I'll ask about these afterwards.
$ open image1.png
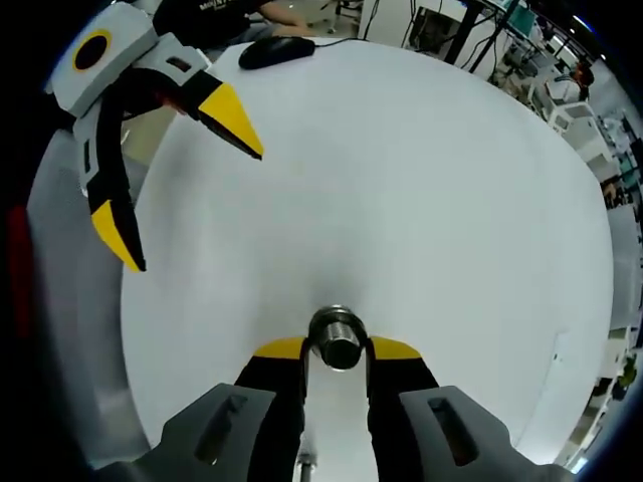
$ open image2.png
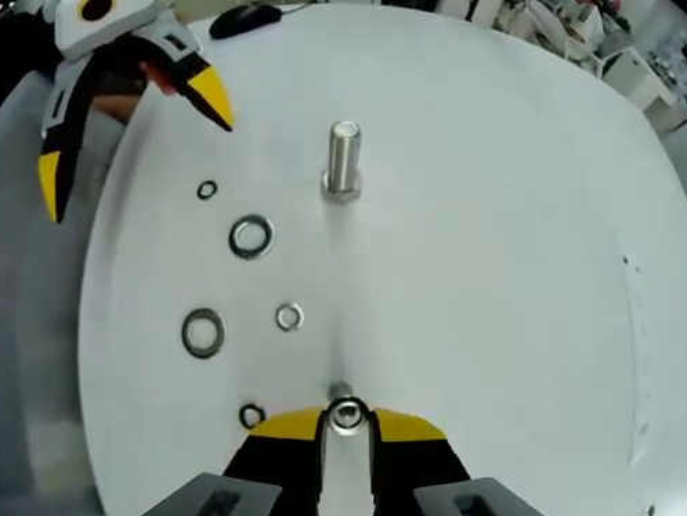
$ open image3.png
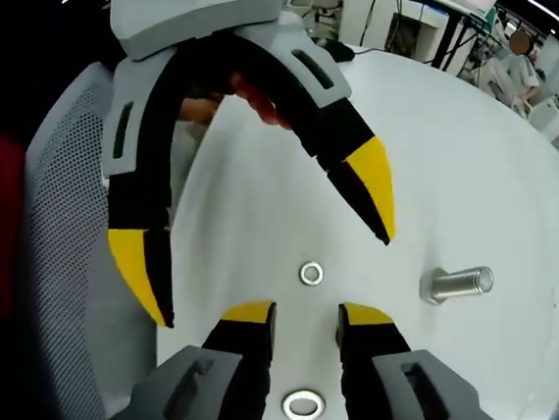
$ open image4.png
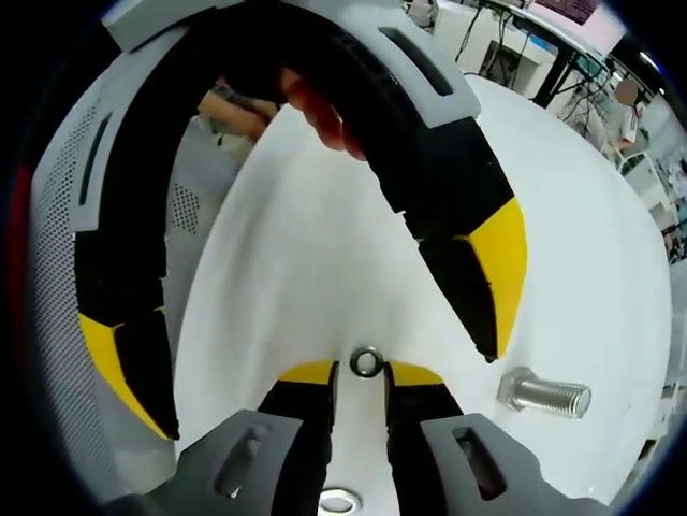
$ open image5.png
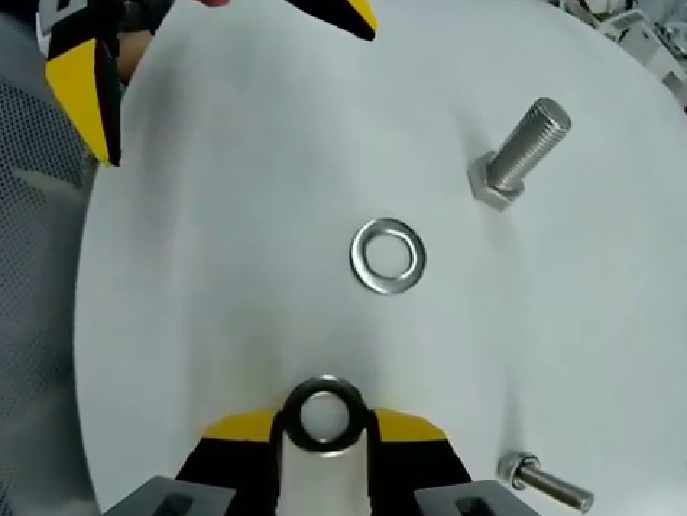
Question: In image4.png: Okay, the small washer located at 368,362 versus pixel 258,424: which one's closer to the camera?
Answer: Pixel 258,424

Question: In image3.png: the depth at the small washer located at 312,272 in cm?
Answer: Approximately 15.3 cm

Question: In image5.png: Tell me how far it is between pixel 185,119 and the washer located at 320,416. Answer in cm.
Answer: Approximately 18.2 cm

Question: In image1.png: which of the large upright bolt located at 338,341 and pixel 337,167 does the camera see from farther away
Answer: Pixel 337,167

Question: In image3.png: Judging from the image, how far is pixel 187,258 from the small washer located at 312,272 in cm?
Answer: Approximately 10.6 cm

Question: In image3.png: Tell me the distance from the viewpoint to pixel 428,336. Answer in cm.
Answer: Approximately 11.8 cm

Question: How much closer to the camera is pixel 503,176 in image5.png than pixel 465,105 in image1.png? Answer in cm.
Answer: 6.9 cm

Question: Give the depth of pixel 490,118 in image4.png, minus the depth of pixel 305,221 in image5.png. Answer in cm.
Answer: 4.6 cm

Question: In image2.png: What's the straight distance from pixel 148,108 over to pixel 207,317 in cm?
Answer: Approximately 27.2 cm

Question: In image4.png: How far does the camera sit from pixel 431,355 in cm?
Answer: Approximately 12.2 cm

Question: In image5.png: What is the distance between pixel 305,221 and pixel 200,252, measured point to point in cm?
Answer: Approximately 5.3 cm

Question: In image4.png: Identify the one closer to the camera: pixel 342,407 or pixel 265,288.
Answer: Pixel 342,407

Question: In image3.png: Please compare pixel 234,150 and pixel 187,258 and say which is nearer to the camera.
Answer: Pixel 187,258

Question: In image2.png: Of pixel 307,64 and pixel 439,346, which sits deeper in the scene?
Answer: Pixel 307,64

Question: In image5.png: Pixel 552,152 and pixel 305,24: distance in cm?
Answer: Approximately 20.9 cm

